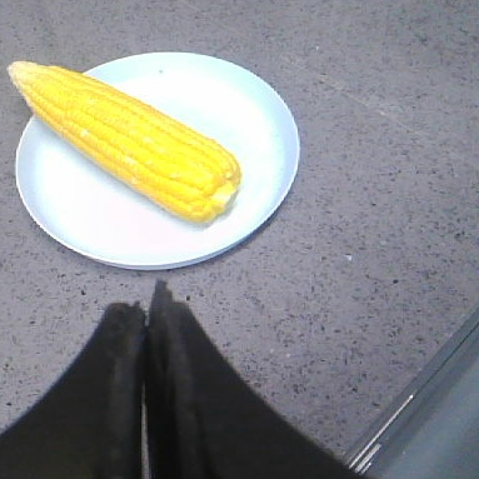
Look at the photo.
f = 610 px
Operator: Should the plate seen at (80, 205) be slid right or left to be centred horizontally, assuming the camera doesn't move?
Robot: right
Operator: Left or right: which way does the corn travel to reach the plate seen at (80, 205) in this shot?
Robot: left
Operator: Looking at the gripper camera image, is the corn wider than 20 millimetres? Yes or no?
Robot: yes
